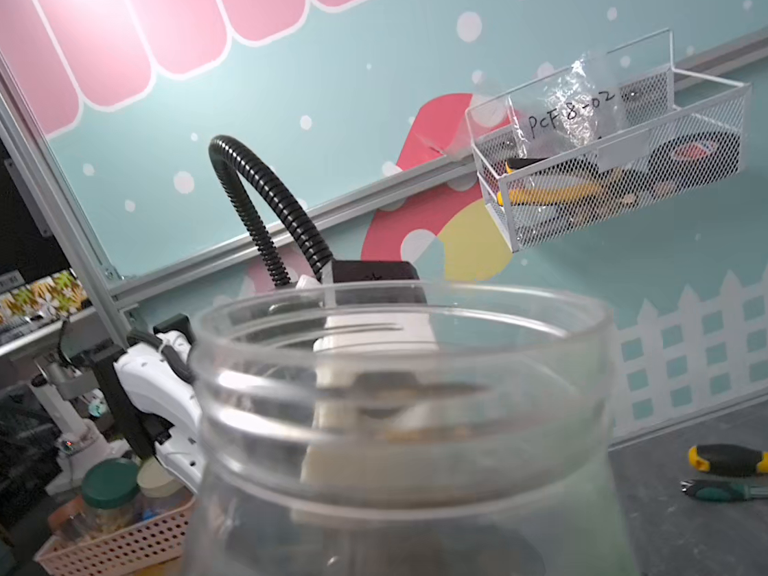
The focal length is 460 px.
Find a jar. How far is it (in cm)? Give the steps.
Location: (110, 491)
Endpoints: (109, 459), (111, 533)
Apparent size = √((111 - 109)² + (533 - 459)²) = 74 px
True size ≈ 11.1 cm
Depth = focal length × true size / apparent size = 460 × 11.1 / 74 = 69.0 cm
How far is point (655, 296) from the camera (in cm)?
67.3
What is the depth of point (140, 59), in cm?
57.4
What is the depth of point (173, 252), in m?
0.64
